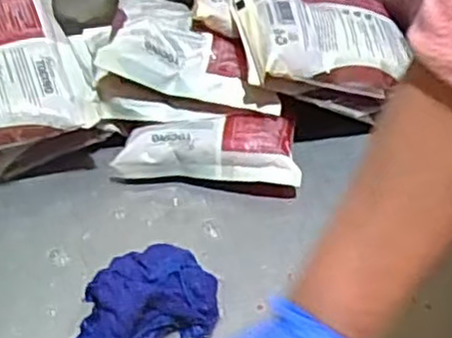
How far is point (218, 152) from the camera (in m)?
0.55
